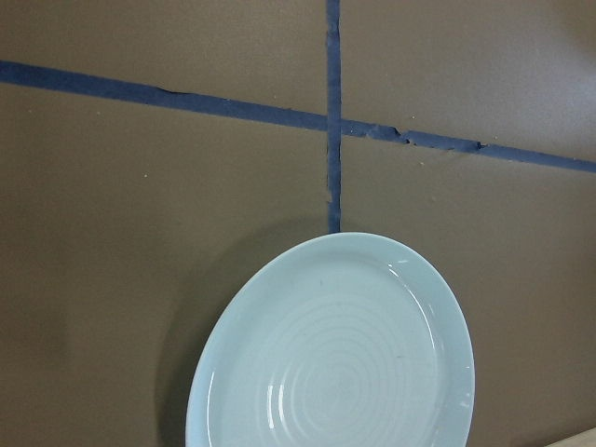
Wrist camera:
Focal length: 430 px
What is the direct line distance between the spot at <426, 36> and the spot at <63, 355>?
A: 26.8 inches B: 17.7 inches C: 11.7 inches D: 40.7 inches
C
which one is more distant the spot at <19, 68> or the spot at <485, 385>
A: the spot at <485, 385> B: the spot at <19, 68>
A
Which one is less deep in the scene, the spot at <462, 243> or the spot at <193, 286>?
A: the spot at <462, 243> B: the spot at <193, 286>
B
Determine whether the spot at <63, 355> is positioned farther from the camera than the spot at <404, 190>.
A: No B: Yes
A
What's the camera's distance to the spot at <426, 36>?
A: 12.0 inches B: 24.2 inches C: 17.1 inches
A
